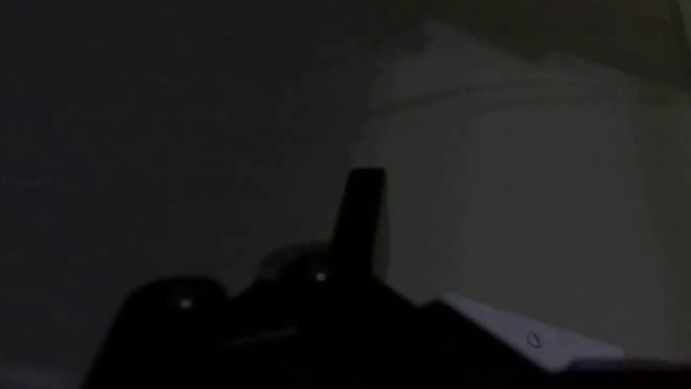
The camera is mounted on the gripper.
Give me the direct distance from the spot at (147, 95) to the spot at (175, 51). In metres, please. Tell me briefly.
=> Looks like 0.044 m.
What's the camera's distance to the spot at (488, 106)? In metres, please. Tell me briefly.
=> Approximately 0.445 m.
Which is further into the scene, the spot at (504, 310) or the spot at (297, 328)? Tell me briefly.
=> Looks like the spot at (504, 310).
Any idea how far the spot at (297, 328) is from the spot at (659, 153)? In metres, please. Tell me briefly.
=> Estimated: 0.396 m.
